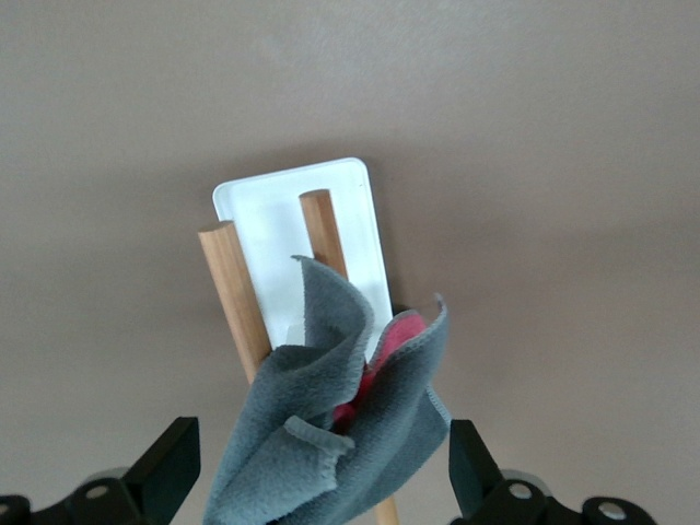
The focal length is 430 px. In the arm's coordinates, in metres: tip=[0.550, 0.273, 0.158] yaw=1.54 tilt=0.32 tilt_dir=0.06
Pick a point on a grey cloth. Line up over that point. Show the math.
Grey cloth: pixel (288, 470)
Where the gripper would land: (326, 427)
Error right in the picture ≈ -0.015 m
Error up in the picture ≈ -0.009 m
Picture right, in the arm's axes = (cos(yaw), sin(yaw)) = (cos(1.54), sin(1.54)) = (0.031, 1.000)
Picture up, in the arm's axes = (-sin(yaw), cos(yaw)) = (-1.000, 0.031)
Move = error right * picture right + error up * picture up = -0.015 * (0.031, 1.000) + (-0.009) * (-1.000, 0.031) = (0.009, -0.015) m
Goal = tip + move = (0.550, 0.273) + (0.009, -0.015) = (0.559, 0.258) m
Distance to move = sqrt(0.009^2 + (-0.015)^2) = 0.017 m
Lined up to begin with (within 0.02 m)? 0.017 < 0.02, so yes
